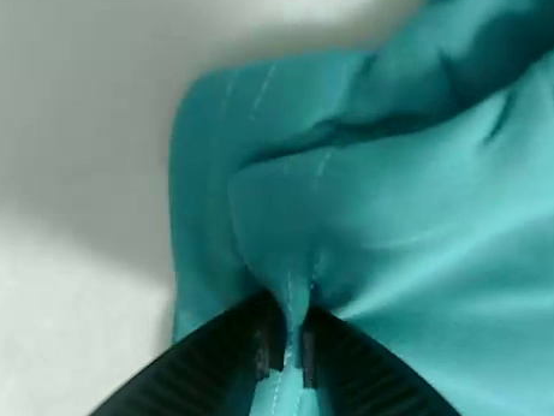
Less than 0.16 m between the lens and point (206, 334)?
A: No
B: Yes
Answer: B: Yes
Work out how far point (158, 290) is from the camera's viewpoint.
A: 0.163 m
B: 0.111 m
C: 0.350 m
D: 0.239 m
Answer: B: 0.111 m
How far is point (121, 174) from me, looking through this camera?
A: 0.068 m
B: 0.047 m
C: 0.099 m
Answer: C: 0.099 m
How far into the scene is point (135, 166), counting from the camera?
A: 0.068 m
B: 0.097 m
Answer: B: 0.097 m
